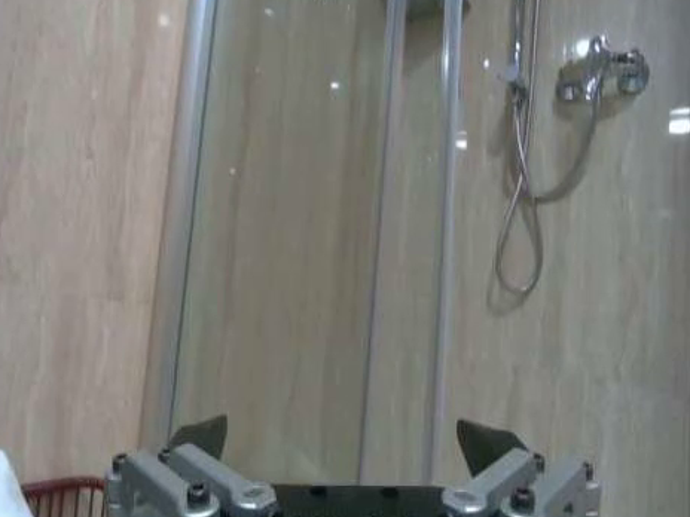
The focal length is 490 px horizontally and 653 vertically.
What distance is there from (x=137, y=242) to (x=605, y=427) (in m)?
1.037

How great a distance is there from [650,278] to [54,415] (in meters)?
1.205

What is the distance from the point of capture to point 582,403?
3.832ft

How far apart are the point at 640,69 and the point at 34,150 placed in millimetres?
1291

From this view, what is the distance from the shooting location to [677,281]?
1.129 metres

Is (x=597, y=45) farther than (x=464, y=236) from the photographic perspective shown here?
No

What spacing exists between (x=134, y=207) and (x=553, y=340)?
3.200 feet

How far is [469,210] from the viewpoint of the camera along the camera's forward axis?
1.366 metres

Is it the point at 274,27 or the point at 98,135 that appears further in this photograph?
the point at 274,27

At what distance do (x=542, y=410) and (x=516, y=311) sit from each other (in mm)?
190

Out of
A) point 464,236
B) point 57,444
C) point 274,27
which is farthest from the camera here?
point 464,236

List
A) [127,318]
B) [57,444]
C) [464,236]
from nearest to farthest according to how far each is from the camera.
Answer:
1. [57,444]
2. [127,318]
3. [464,236]

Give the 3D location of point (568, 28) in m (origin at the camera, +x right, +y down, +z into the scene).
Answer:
(0.576, -0.448, 1.326)

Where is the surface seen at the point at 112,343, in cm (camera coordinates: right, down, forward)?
(-35.5, 9.7, 71.9)

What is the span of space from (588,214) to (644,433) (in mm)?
393

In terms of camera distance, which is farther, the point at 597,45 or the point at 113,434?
the point at 597,45

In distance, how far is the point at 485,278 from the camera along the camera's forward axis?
1.314m

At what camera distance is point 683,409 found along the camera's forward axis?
1.081 meters

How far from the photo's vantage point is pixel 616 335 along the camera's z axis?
116.2cm

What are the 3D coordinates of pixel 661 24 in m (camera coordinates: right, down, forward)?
(0.749, -0.419, 1.230)

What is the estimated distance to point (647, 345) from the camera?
1132 mm

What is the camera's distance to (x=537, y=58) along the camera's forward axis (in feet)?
4.429

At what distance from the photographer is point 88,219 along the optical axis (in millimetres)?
693
